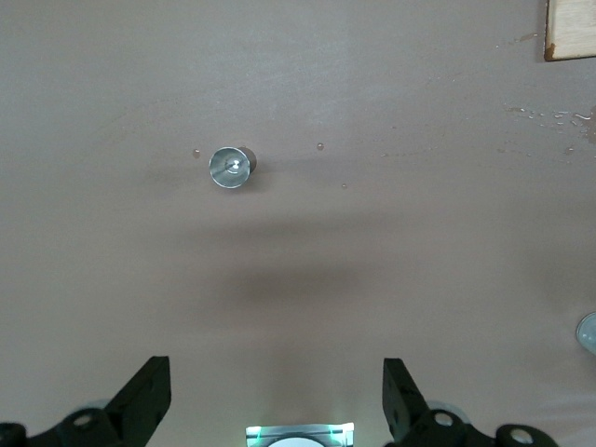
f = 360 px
TCP correction for the small steel jigger:
0.073m left, 0.109m up.
remaining stroke from the gripper tips to the small steel jigger:
0.272m.
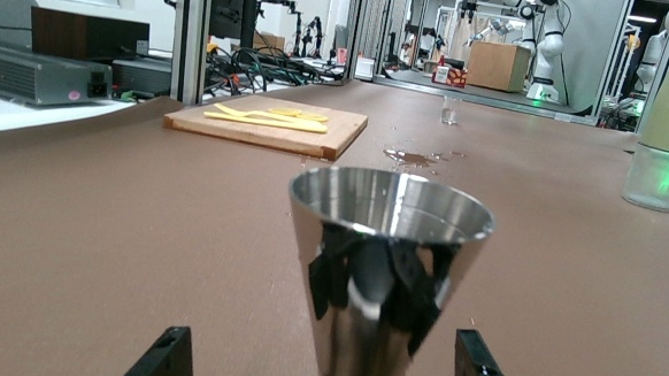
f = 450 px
TCP correction for the shiny steel cone-shaped measuring cup at (378, 289):
0.016m right, 0.039m up.
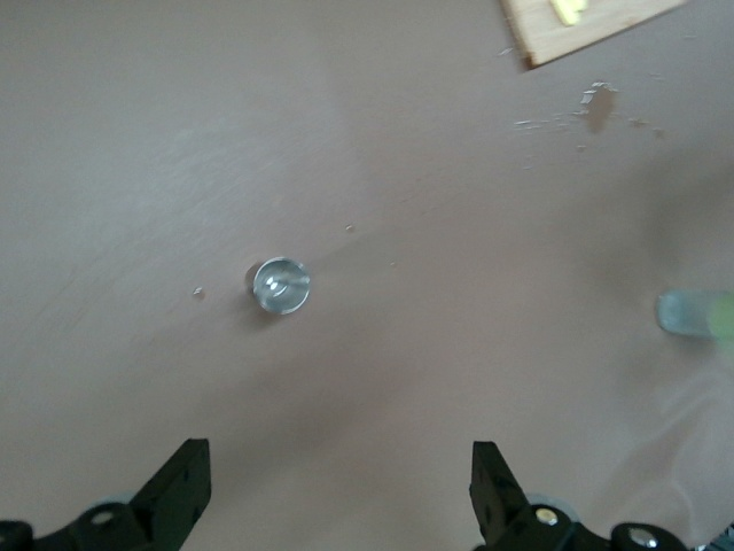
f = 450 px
TCP correction for the metal jigger:
0.068m left, 0.038m up.
